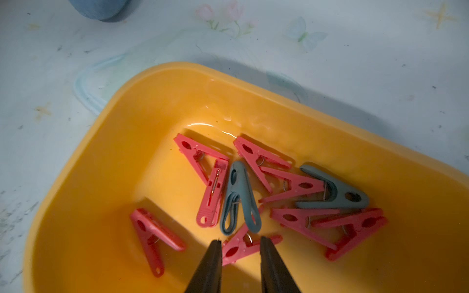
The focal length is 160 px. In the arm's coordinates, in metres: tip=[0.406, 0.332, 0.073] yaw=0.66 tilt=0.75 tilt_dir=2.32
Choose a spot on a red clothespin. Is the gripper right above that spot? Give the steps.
Red clothespin: pixel (152, 231)
Where the gripper would land: (242, 231)
Error right in the picture: about -0.079 m
Error up in the picture: about -0.001 m
Picture right, in the arm's axes = (cos(yaw), sin(yaw)) = (cos(0.66), sin(0.66)) = (0.790, 0.613)
Picture up, in the arm's axes = (-sin(yaw), cos(yaw)) = (-0.613, 0.790)
Move = error right * picture right + error up * picture up = -0.079 * (0.790, 0.613) + (-0.001) * (-0.613, 0.790) = (-0.062, -0.049) m
Goal = tip + move = (0.406, 0.332) + (-0.062, -0.049) = (0.344, 0.283) m
Distance to move = sqrt((-0.062)^2 + (-0.049)^2) = 0.079 m
Lined up (within 0.02 m)? 0.079 >= 0.02, so no
